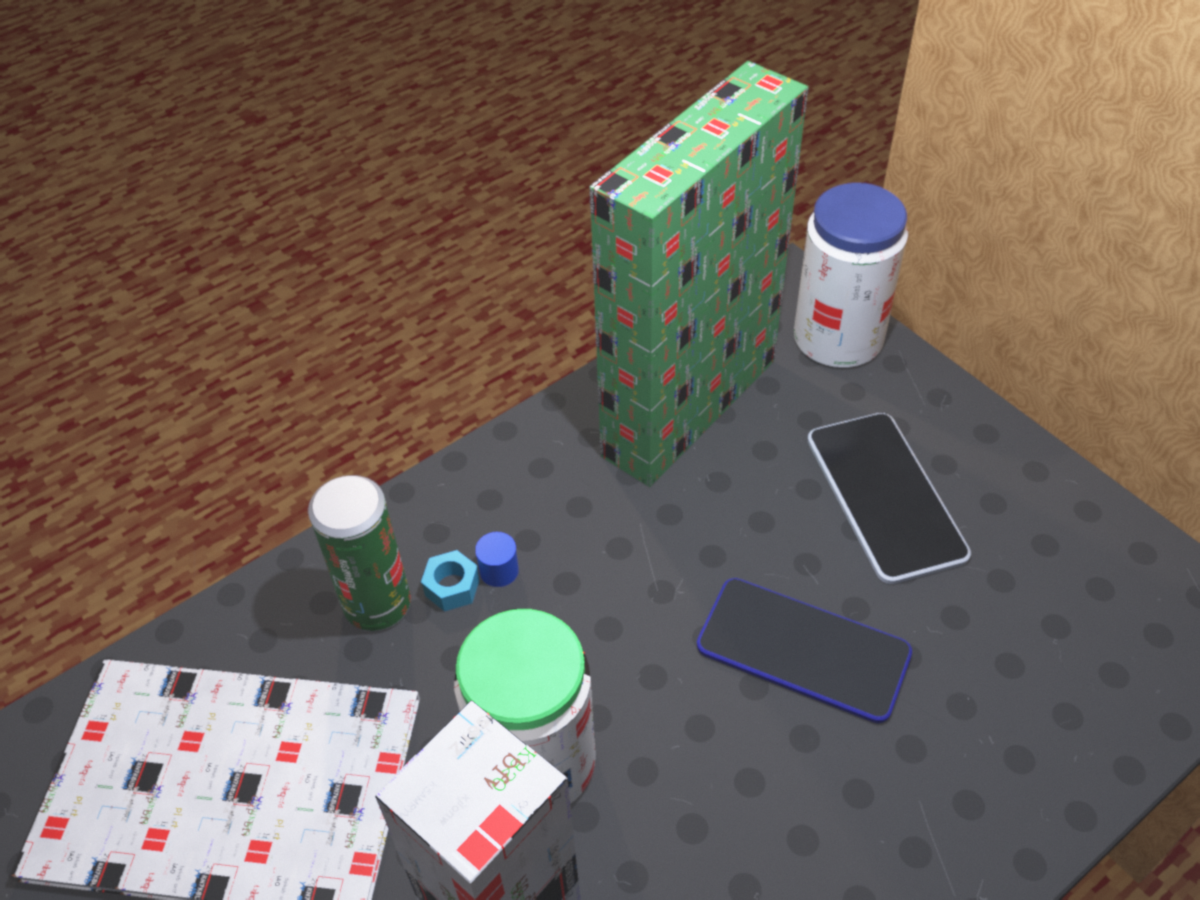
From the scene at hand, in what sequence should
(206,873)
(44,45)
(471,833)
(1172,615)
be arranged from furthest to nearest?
(44,45), (1172,615), (206,873), (471,833)

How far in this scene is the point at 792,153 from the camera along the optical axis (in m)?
0.917

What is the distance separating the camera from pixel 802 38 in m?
2.757

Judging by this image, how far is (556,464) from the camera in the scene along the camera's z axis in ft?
3.407

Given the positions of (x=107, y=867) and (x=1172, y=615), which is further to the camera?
(x=1172, y=615)

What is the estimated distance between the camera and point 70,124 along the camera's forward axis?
2624 millimetres

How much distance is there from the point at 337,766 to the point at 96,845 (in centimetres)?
16.6

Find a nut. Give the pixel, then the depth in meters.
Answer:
[445, 569], 0.962 meters

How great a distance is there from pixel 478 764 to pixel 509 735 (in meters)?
0.023

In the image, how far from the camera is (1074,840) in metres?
0.823

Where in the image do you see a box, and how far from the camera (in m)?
(693,266), 0.878 m

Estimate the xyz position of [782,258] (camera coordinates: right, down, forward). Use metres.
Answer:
(0.150, -0.157, 1.002)

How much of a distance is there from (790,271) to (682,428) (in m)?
0.256

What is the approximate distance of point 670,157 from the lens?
2.734ft

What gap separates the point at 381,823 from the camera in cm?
83.1

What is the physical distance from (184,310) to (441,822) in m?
1.816

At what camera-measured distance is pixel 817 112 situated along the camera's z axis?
2.582 metres

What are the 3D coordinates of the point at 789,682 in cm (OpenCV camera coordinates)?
(13.9, 17.0, 89.4)

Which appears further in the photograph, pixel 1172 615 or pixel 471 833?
pixel 1172 615
